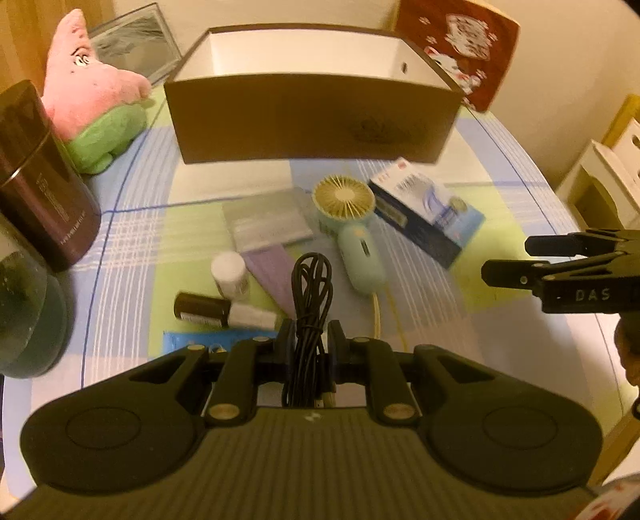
### Say the depth of the white-capped jar. I need it in inches. Just the number.
8.5

### Locate a dark bottle with one point.
(208, 312)

### distance from the spot at (268, 64) to the red lucky-cat box located at (456, 48)? I need it in inches. Just the number.
13.7

### How much deeper does the spot at (445, 82) sit in the image than the spot at (381, 275)? I need it in inches. Just the number.
2.5

### Give me the depth of the spot at (172, 85). I need it in inches. Just the number.
9.7

### Where in the image do you see the purple tube, and how far from the camera (in inches)?
(272, 272), 9.9 inches

